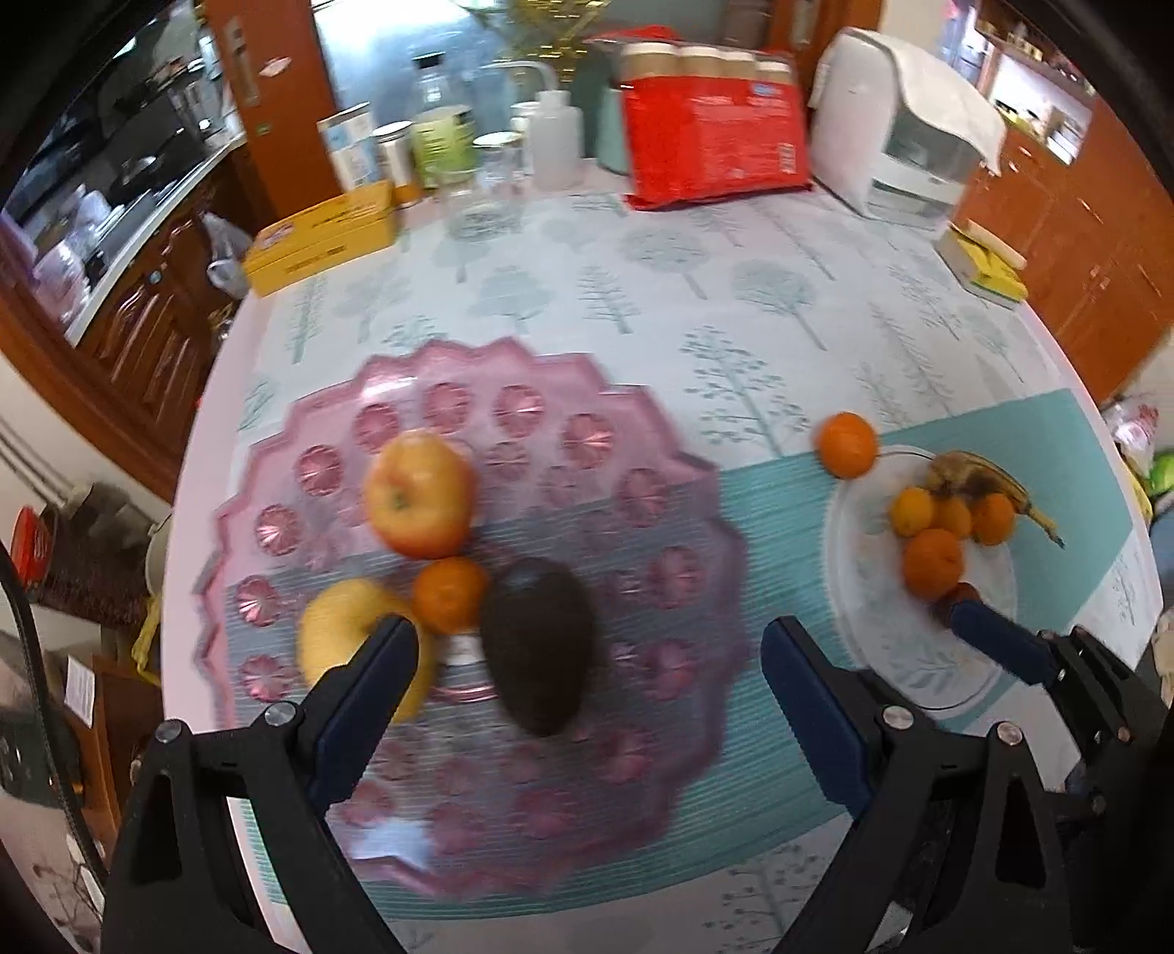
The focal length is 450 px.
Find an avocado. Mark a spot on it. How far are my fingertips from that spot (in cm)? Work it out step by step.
Where the fingertips would meet: pixel (583, 615), depth ≈ 13.1 cm
Avocado: pixel (540, 630), depth ≈ 17.8 cm
Ahead = object depth − fingertip depth = 17.8 − 13.1 = 4.7 cm
Right of the fingertips ≈ -1.8 cm
Down from the fingertips ≈ 1.9 cm
Straight-line distance = √(ahead² + right² + down²) = √(4.7² + (-1.8)² + 1.9²) = 5.4 cm
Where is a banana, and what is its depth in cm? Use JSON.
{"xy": [955, 472], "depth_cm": 22.7}
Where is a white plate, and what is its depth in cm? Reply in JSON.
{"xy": [890, 634], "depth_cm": 22.7}
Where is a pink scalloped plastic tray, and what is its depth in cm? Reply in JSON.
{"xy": [462, 806], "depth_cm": 16.2}
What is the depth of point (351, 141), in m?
0.367
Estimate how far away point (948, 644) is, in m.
0.220
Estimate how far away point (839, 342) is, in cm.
33.4
